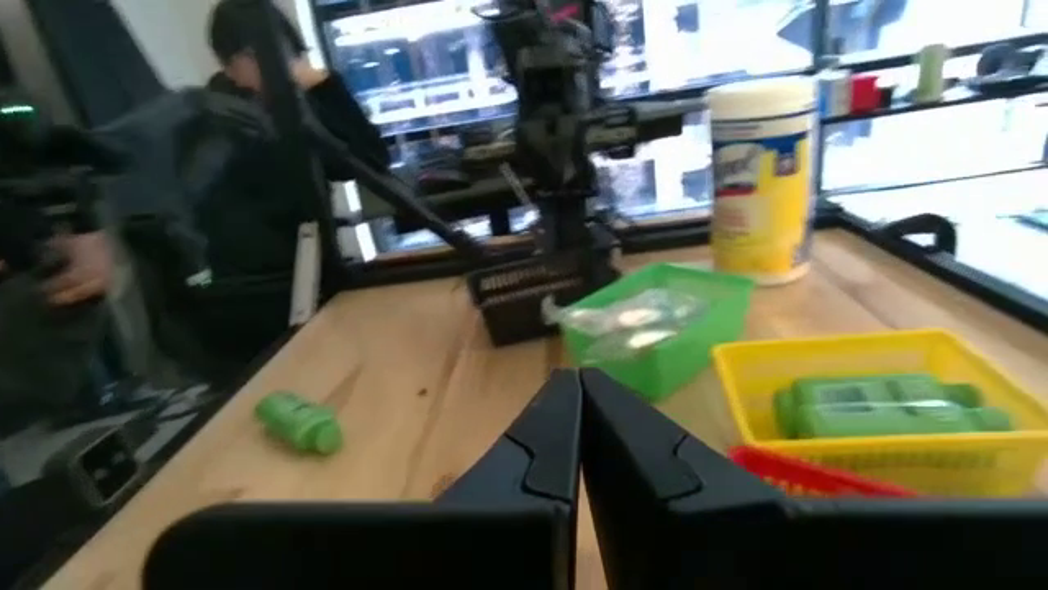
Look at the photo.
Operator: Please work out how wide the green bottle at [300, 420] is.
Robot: approx. 3.8 centimetres
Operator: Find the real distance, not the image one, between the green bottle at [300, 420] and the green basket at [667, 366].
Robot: approx. 29.8 centimetres
